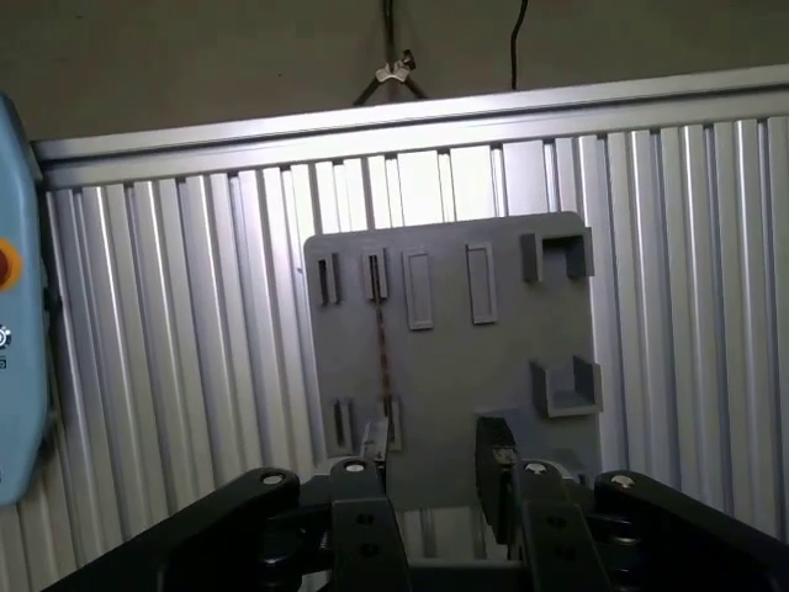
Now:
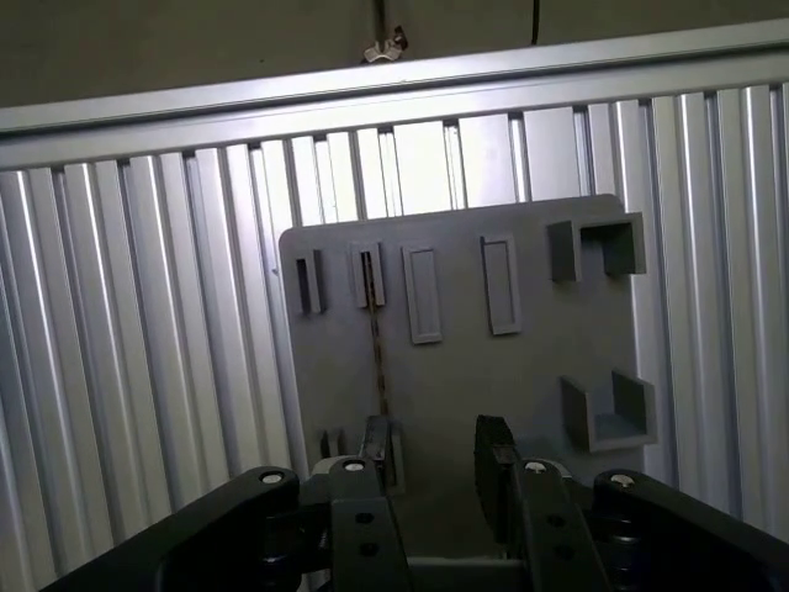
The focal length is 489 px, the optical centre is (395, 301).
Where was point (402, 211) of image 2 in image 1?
[403, 222]
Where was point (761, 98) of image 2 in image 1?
[696, 134]
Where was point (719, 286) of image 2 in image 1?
[662, 287]
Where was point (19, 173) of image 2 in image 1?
[98, 188]
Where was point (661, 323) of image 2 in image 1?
[614, 317]
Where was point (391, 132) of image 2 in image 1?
[395, 158]
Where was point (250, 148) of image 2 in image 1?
[282, 170]
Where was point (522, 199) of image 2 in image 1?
[501, 213]
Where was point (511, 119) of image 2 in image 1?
[492, 148]
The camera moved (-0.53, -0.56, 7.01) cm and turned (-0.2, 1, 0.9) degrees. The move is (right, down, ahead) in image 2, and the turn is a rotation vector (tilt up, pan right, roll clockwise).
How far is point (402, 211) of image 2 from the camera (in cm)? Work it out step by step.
Same point in image 1: (403, 222)
Lens distortion: small
Without the rotation = (403, 222) rotated by (0.2, -1, -0.9) degrees = (393, 220)
Disparity in x = 393 - 402 = -9 px, too small to triangulate
Depth: about 29.3 cm
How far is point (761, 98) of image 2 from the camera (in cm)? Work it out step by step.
Same point in image 1: (696, 134)
Lens distortion: small
Without the rotation = (696, 134) rotated by (0.2, -1, -0.9) degrees = (682, 129)
Disparity in x = 682 - 761 = -79 px
Pixels from centre = 682 - 395 = 287 px
Depth = (focal length * move right - pixels from centre * move ahead) / disparity = (489 * (-0.53) - 287 * 7.01) / (-79) = (-259.17 - 2011.87) / (-79) = -2271.04 / (-79) = 28.7 cm
